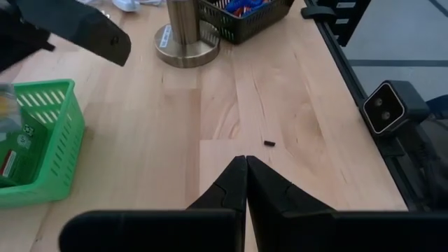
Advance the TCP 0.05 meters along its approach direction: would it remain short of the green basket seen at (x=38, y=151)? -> yes
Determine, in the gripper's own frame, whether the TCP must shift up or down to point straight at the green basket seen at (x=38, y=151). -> down
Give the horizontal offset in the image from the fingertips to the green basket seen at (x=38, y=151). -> left: 0.208 meters
